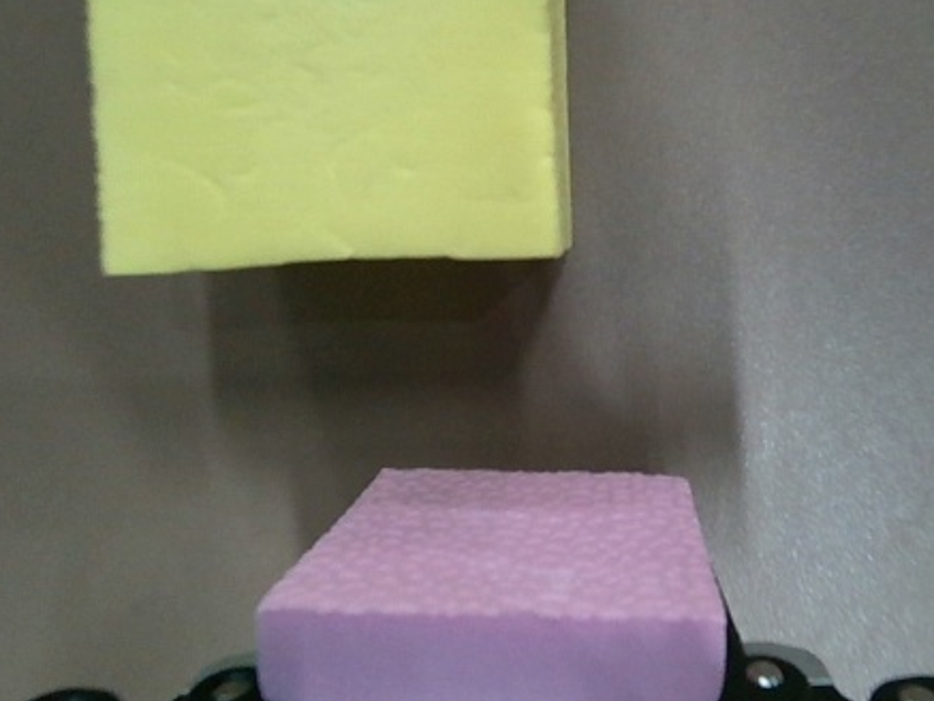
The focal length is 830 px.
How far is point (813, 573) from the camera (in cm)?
17.4
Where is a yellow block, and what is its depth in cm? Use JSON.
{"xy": [328, 48], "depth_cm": 10.8}
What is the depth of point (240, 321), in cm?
17.3
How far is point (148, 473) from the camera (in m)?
0.18
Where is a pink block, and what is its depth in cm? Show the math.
Location: (494, 635)
Opposite edges: (259, 635), (723, 635)
Size in the image = 723 - 259 = 464 px
Real size ≈ 5.9 cm
Depth = focal length * real size / size in the image = 830 * 5.9 / 464 = 10.6 cm
